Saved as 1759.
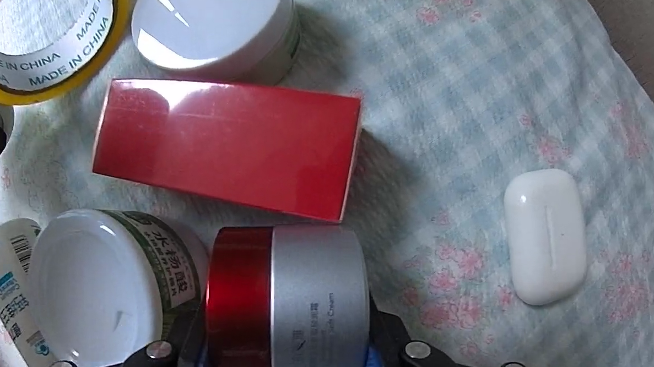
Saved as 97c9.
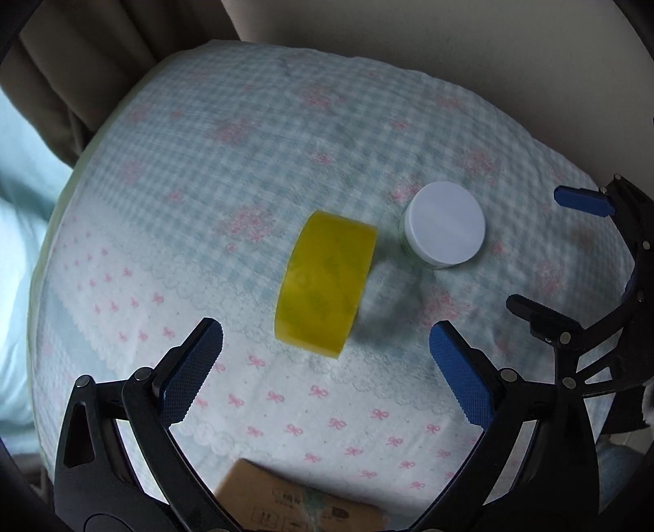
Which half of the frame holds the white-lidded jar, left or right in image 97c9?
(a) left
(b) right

b

